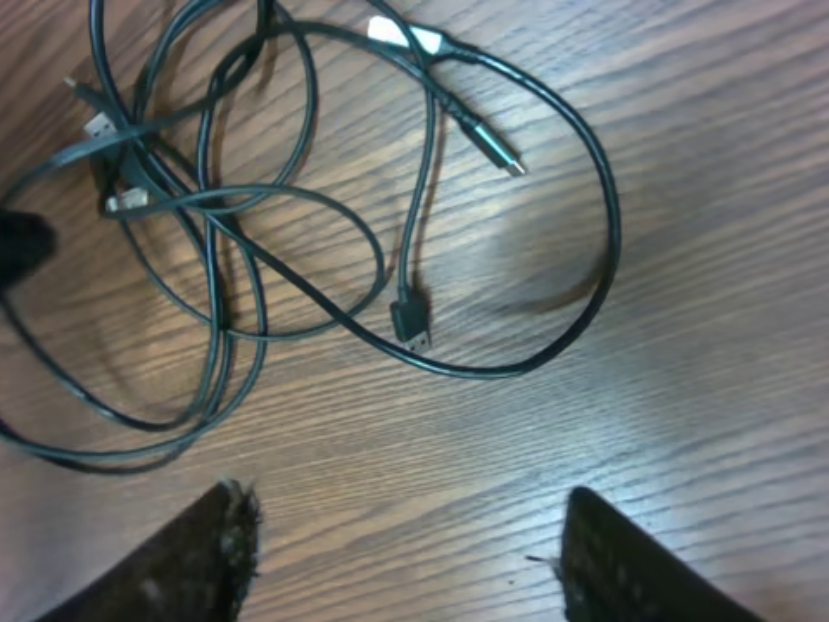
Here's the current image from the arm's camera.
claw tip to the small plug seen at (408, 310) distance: 6.4 inches
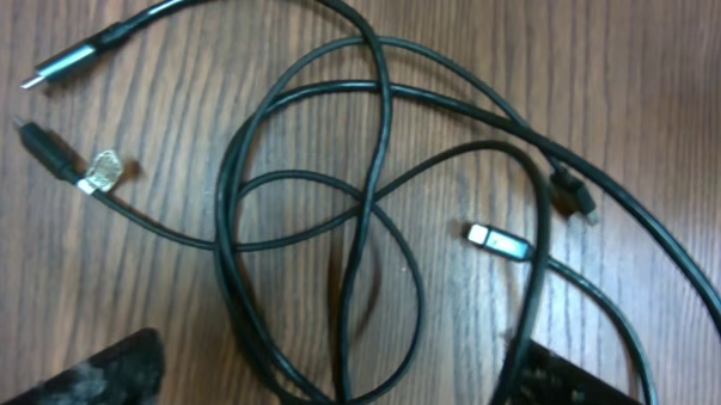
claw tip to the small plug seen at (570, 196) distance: 5.3 inches
